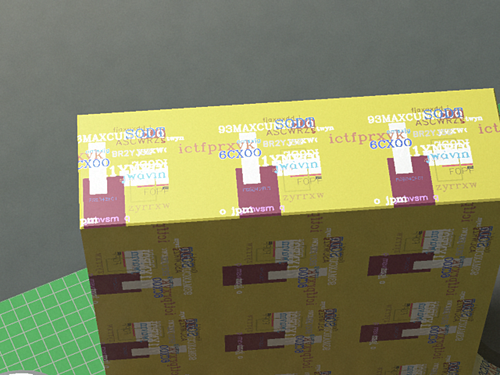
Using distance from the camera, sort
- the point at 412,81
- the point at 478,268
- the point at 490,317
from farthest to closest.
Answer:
the point at 412,81 → the point at 490,317 → the point at 478,268

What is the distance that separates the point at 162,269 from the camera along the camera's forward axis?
2.233 ft

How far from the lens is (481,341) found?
0.825 meters

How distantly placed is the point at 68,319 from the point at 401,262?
310 mm

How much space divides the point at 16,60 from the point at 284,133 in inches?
18.78

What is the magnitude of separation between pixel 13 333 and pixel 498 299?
29.4 centimetres

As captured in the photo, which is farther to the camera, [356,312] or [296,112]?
[356,312]

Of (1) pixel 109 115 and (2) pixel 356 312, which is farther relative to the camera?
(2) pixel 356 312

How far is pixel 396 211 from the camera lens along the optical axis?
25.81 inches

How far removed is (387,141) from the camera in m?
0.670

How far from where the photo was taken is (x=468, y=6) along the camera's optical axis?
1312 mm

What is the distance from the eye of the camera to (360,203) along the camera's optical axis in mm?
653

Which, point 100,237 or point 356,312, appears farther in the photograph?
point 356,312

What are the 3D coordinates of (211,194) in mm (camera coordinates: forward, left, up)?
(656, 16, -3)

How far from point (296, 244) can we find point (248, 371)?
0.387 feet

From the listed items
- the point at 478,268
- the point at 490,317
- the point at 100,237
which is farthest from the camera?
the point at 490,317

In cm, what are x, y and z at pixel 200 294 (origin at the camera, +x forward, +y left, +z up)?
(70.2, 2.2, -4.7)

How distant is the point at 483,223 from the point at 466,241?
1.5 cm

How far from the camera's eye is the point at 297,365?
2.517 ft

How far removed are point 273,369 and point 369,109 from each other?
156 millimetres

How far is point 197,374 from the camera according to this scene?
0.767 meters

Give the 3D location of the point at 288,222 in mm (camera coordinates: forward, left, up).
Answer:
(656, -16, -14)

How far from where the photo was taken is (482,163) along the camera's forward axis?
0.664 meters
